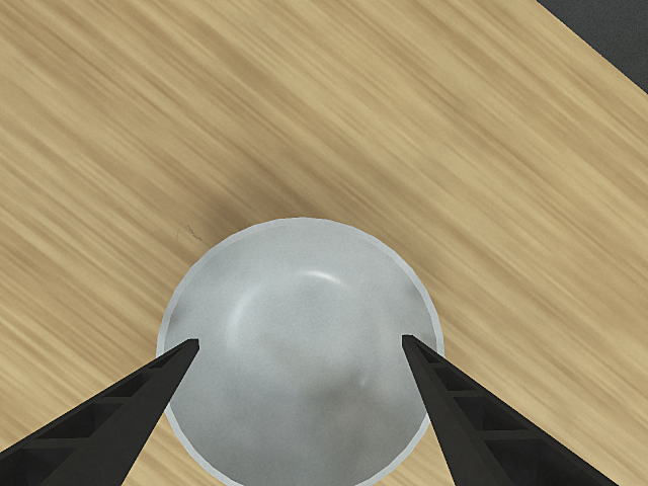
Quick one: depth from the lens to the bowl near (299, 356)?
177 millimeters.
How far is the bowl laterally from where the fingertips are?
Left: 3 millimeters.
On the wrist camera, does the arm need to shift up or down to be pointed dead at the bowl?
Down.
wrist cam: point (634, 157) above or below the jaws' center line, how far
Up: 74 millimeters.
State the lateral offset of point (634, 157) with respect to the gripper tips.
Right: 170 millimeters.
